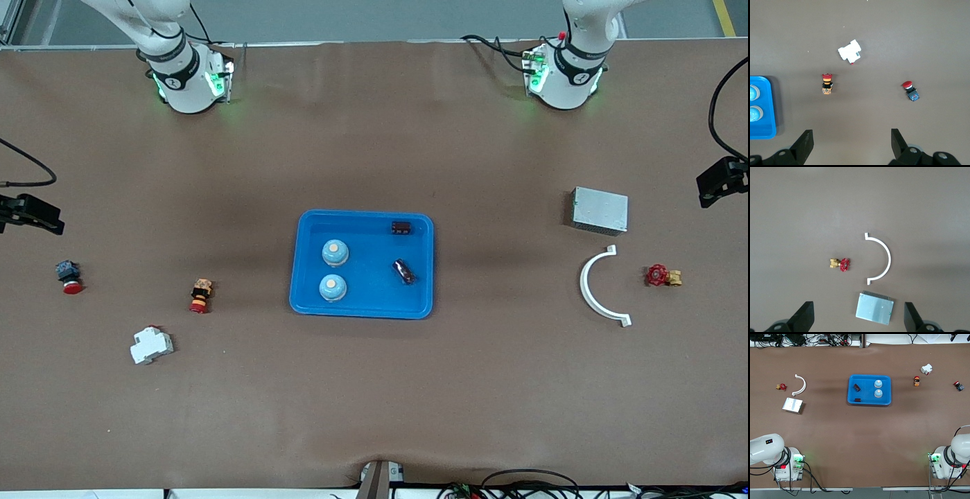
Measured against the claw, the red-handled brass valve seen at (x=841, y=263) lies left.
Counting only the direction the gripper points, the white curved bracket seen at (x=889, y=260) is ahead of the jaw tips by 40 centimetres.
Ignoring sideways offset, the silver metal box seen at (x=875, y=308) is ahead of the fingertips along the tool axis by 40 centimetres.
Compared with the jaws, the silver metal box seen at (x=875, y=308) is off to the right.
